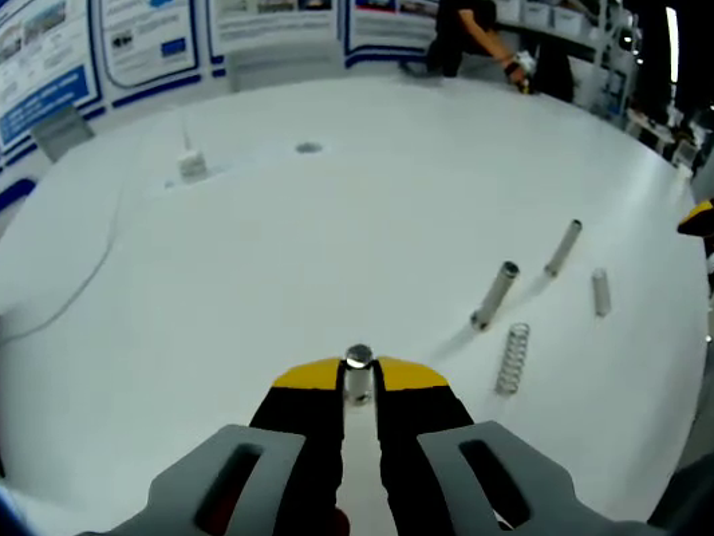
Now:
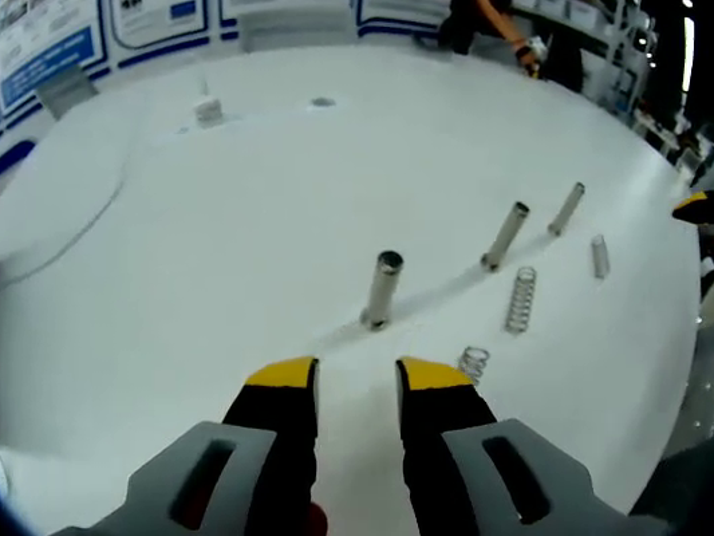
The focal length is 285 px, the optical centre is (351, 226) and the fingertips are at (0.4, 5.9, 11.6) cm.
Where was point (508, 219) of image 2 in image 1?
[497, 278]
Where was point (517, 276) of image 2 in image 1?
[511, 333]
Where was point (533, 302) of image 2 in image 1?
[527, 357]
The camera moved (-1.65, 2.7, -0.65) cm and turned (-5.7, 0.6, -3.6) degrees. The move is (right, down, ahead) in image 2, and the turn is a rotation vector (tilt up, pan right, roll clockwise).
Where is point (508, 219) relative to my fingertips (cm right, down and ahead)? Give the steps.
In image 1: (497, 278)
Lens distortion: too large to triangulate
Depth: about 16.7 cm
Right of the camera: about 10.3 cm
Down from the camera: about -0.5 cm
From the fingertips = (right, down, depth) - fingertips = (10.3, -0.5, 16.7) - (0.4, 5.9, 11.6) = (9.9, -6.4, 5.1) cm
If I closed now, would that point be between the fingertips? no
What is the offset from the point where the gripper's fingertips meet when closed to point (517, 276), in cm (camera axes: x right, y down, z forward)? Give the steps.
In image 1: (511, 333)
Lens distortion: too large to triangulate
Depth: about 18.5 cm
Right of the camera: about 12.5 cm
Down from the camera: about 3.8 cm
From the fingertips = (right, down, depth) - fingertips = (12.5, 3.8, 18.5) - (0.4, 5.9, 11.6) = (12.1, -2.1, 6.9) cm
If I closed now, would that point be between the fingertips? no
